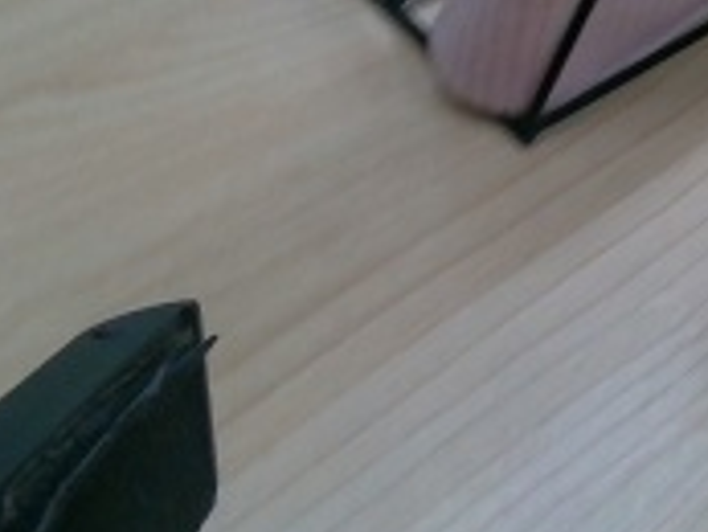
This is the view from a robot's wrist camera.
**Question:** Where along the depth axis is the surface at (333, 223), counting from the camera in cm? No need to be exact.
**Answer:** 22 cm

**Question:** Please estimate how far the surface at (558, 284) lies from the surface at (349, 210). Measure in cm. No need to be exact.
**Answer:** 5 cm

**Question:** For the surface at (55, 198) and the surface at (505, 370), whose distance to the camera is larger?
**Answer:** The surface at (55, 198)

**Question:** Camera-to-surface at (669, 149) range in cm? No need to be exact.
**Answer:** 22 cm

**Question:** What's the camera depth reading for the surface at (415, 173) in cm? No need to be exact.
**Answer:** 23 cm

**Question:** Tell me the distance from the camera to the surface at (349, 210). Measure in cm. No need to be exact.
**Answer:** 22 cm

**Question:** In this picture, how far from the camera is the surface at (558, 284) in cm? No need to be exact.
**Answer:** 20 cm

